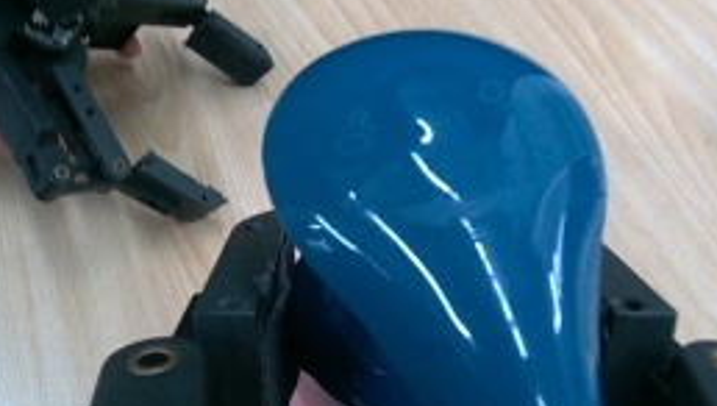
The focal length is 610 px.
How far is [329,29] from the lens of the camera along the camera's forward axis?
1.132 feet

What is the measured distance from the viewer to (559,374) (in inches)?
2.37

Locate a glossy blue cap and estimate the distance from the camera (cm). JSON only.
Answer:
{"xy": [446, 234], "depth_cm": 6.3}

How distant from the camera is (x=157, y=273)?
0.853 feet

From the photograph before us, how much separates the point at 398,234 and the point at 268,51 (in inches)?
11.45

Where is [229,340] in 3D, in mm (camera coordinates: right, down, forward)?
(-16, 17, 73)

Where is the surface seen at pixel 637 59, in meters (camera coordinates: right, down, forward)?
(0.148, -0.076, 0.324)

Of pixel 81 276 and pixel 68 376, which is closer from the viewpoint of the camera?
pixel 68 376

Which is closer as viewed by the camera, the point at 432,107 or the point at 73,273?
the point at 432,107

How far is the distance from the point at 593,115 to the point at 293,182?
26.9cm

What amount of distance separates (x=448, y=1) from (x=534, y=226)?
31.6 centimetres

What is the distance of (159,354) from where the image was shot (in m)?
0.070

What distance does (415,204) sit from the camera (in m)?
0.064

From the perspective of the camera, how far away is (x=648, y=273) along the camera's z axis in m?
0.254

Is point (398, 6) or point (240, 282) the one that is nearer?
point (240, 282)

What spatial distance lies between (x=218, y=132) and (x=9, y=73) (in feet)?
0.350

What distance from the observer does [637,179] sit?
11.08 inches

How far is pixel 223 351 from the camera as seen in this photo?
7.3 centimetres
